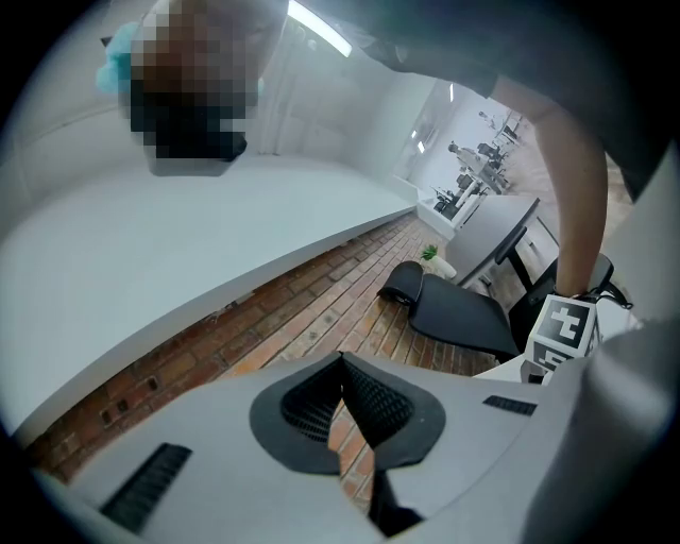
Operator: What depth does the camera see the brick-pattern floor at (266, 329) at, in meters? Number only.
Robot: 0.43
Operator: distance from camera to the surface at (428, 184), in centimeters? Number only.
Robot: 426
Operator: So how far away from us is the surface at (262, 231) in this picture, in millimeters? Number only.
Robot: 515
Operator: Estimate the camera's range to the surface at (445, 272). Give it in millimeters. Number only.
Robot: 999
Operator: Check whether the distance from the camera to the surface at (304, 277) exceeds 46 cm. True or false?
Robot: true
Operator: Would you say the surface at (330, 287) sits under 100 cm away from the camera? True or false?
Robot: true
